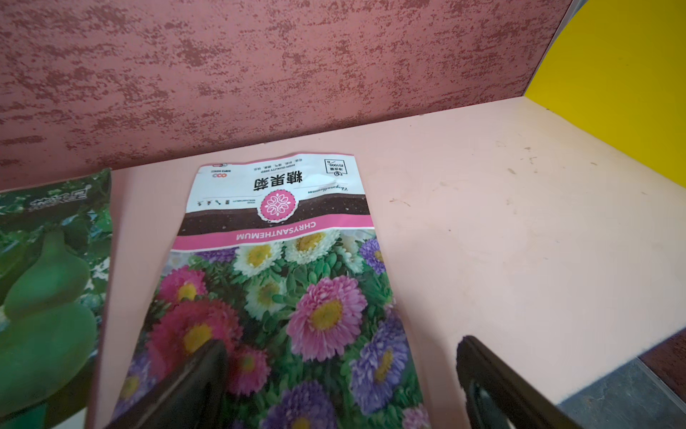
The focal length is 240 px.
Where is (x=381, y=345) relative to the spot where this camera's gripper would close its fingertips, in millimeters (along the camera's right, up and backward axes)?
(17, -1, -5)

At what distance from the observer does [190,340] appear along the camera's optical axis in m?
0.10

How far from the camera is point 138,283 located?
0.375 feet

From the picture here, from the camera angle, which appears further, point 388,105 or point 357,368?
point 388,105

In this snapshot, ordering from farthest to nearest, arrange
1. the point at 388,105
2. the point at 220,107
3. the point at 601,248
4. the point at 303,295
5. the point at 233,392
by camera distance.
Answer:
the point at 388,105, the point at 220,107, the point at 601,248, the point at 303,295, the point at 233,392

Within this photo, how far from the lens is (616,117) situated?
0.648ft

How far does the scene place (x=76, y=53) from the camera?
0.720ft

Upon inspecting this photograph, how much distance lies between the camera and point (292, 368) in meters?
0.10

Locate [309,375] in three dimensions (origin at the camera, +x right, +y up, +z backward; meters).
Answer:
(-0.012, -0.059, -0.094)

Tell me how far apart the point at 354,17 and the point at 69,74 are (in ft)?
0.98

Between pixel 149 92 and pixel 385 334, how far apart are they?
32.4 centimetres

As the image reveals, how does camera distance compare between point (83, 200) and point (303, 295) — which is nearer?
point (303, 295)

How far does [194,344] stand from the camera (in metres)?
0.10

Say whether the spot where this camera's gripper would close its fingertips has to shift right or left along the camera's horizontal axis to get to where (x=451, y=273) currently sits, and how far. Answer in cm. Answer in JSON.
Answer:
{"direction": "right", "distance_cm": 5.7}

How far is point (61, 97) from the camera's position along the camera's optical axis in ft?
0.77

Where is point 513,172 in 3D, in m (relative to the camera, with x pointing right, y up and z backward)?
(0.128, 0.028, -0.179)

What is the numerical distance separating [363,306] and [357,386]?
2.9cm

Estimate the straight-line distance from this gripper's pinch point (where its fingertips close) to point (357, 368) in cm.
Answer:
1.0

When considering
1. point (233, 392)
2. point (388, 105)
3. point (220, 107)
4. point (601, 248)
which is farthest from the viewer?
point (388, 105)

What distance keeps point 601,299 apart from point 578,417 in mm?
58

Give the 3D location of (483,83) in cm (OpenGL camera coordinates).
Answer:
(28.1, 23.7, -47.2)

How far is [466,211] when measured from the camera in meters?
0.15

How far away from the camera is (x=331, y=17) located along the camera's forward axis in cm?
28.5

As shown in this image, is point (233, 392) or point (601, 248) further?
point (601, 248)

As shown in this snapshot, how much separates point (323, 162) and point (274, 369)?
123 mm

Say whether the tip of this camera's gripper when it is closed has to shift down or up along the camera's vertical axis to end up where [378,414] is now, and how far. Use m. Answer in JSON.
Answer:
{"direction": "down", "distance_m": 0.017}

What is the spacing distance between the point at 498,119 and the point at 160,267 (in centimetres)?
28.4
